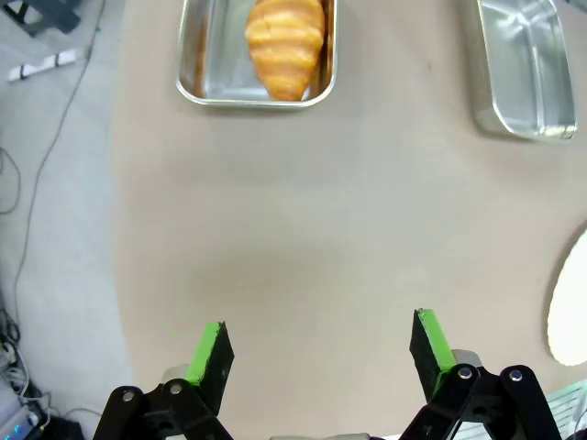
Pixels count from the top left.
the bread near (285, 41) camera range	0.238 meters
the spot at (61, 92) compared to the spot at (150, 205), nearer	The spot at (150, 205)
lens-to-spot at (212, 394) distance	0.106 meters
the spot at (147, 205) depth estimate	0.302 meters
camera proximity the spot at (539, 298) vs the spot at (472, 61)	The spot at (472, 61)
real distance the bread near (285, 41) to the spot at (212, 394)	0.246 meters
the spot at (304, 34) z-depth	0.239 meters
